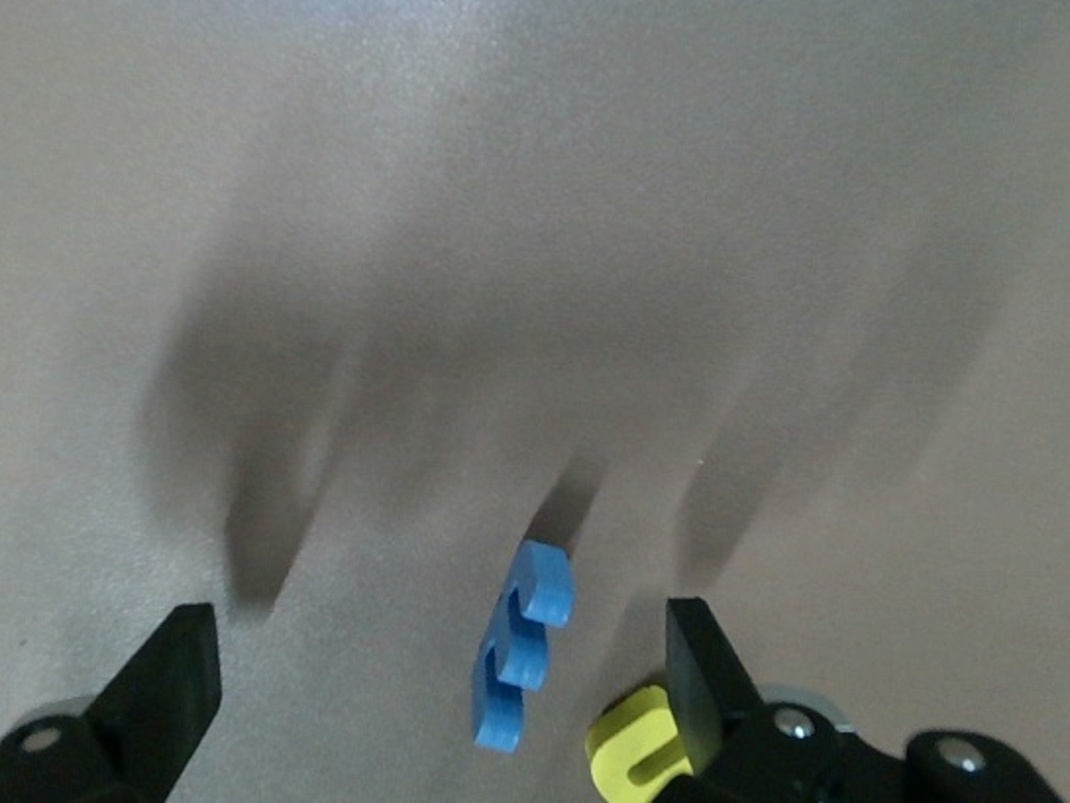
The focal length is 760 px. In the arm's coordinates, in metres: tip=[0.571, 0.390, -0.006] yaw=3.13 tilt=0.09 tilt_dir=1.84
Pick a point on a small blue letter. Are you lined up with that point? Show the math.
Small blue letter: at (517, 666)
Where the gripper would land: (443, 611)
Offset right in the picture ≈ 0.014 m
Offset up in the picture ≈ 0.003 m
Picture right, in the arm's axes = (cos(yaw), sin(yaw)) = (cos(3.13), sin(3.13)) = (-1.000, 0.012)
Picture up, in the arm's axes = (-sin(yaw), cos(yaw)) = (-0.012, -1.000)
Move = offset right × picture right + offset up × picture up = 0.014 × (-1.000, 0.012) + 0.003 × (-0.012, -1.000) = (-0.014, -0.003) m
Goal = tip + move = (0.571, 0.390) + (-0.014, -0.003) = (0.557, 0.387) m
Distance to move = √((-0.014)² + (-0.003)²) = 0.014 m
Lined up (within 0.02 m)? 0.014 < 0.02, so yes
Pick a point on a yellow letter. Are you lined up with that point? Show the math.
Yellow letter: at (633, 749)
Where the gripper would land: (443, 611)
Offset right in the picture ≈ 0.039 m
Offset up in the picture ≈ -0.030 m
Picture right, in the arm's axes = (cos(yaw), sin(yaw)) = (cos(3.13), sin(3.13)) = (-1.000, 0.012)
Picture up, in the arm's axes = (-sin(yaw), cos(yaw)) = (-0.012, -1.000)
Move = offset right × picture right + offset up × picture up = 0.039 × (-1.000, 0.012) + (-0.030) × (-0.012, -1.000) = (-0.039, 0.030) m
Goal = tip + move = (0.571, 0.390) + (-0.039, 0.030) = (0.532, 0.420) m
Distance to move = √((-0.039)² + 0.030²) = 0.049 m
Lined up (within 0.02 m)? 0.049 ≥ 0.02, so no
